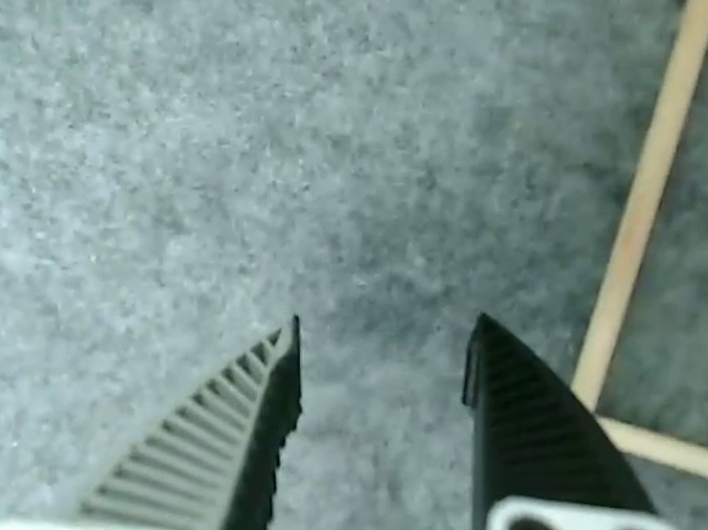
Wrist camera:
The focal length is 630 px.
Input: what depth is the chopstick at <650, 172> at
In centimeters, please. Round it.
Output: 11 centimeters
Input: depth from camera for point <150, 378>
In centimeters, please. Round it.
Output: 13 centimeters
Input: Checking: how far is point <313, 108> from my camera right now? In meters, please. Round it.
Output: 0.12 meters
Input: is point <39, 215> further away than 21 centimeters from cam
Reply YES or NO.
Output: NO
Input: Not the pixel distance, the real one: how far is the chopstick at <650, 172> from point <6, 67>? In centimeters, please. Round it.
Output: 12 centimeters
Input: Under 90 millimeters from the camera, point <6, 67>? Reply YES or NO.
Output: NO
